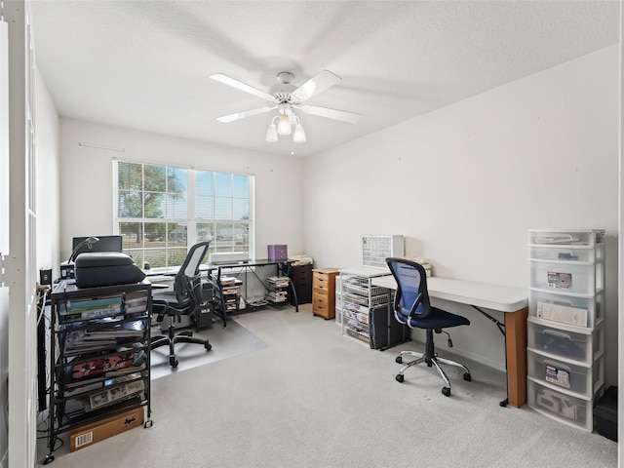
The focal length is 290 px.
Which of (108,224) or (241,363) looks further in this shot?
(108,224)

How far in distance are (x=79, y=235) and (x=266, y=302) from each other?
2.64 meters

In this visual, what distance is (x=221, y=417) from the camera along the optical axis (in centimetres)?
198

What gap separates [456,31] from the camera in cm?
192

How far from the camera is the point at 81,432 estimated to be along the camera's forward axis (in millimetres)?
1698

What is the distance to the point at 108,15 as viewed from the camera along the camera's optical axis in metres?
1.75

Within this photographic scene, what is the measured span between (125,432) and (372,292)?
7.79 feet

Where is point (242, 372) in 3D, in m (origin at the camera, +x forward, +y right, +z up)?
(2.58, -0.62, -1.23)

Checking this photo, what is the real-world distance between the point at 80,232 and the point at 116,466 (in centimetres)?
288

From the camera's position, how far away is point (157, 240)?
4.07 metres

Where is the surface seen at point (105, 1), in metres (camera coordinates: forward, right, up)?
(1.65, -1.17, 1.32)

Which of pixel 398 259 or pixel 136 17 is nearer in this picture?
pixel 136 17

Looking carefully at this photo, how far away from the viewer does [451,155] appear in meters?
3.06

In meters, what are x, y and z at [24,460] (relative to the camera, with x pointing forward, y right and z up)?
(1.15, -1.13, -0.89)

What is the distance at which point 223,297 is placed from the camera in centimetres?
407

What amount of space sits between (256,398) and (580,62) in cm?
352

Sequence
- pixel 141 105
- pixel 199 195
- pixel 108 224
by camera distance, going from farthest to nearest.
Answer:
pixel 199 195, pixel 108 224, pixel 141 105

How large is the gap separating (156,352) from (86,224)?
5.94 ft

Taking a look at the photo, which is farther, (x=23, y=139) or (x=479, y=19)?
(x=479, y=19)

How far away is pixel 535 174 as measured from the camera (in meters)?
2.46

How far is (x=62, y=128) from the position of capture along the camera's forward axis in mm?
3365

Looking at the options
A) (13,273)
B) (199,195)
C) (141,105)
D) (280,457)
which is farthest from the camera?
(199,195)

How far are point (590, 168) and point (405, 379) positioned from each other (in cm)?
217
